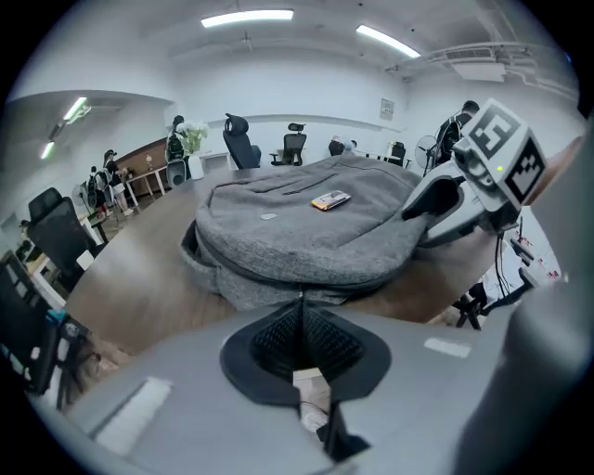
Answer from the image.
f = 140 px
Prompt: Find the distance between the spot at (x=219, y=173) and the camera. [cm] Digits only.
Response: 62.2

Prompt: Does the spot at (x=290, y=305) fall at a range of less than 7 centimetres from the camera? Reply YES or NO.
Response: NO

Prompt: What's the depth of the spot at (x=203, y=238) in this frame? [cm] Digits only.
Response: 14.3

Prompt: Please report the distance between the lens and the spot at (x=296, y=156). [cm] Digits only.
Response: 247.5

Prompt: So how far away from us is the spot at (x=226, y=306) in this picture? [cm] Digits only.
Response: 12.8

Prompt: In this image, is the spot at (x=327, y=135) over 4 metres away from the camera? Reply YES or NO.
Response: NO

